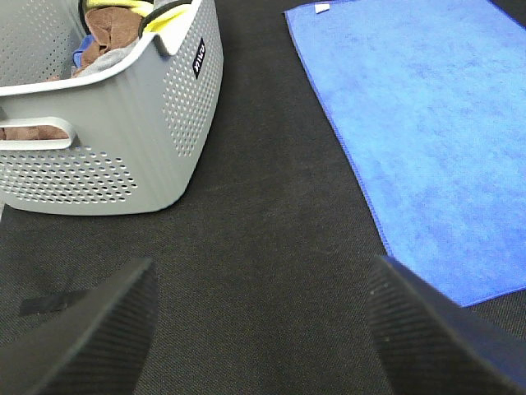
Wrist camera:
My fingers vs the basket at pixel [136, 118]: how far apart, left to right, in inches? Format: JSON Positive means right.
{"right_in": -4}

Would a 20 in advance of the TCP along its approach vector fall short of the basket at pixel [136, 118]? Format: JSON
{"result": false}

